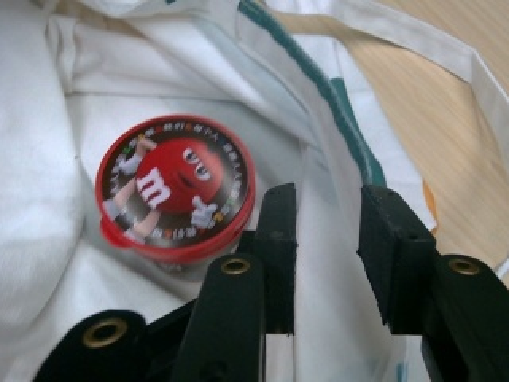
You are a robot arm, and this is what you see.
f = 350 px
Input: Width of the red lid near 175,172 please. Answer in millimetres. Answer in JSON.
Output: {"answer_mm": 63}
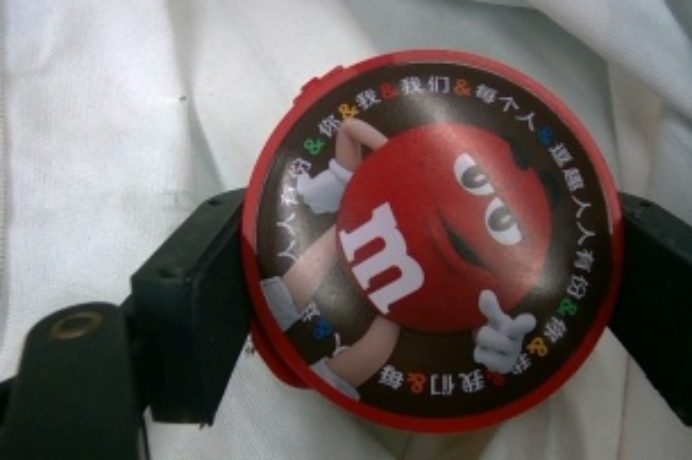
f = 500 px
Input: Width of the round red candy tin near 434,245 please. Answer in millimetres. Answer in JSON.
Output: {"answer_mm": 54}
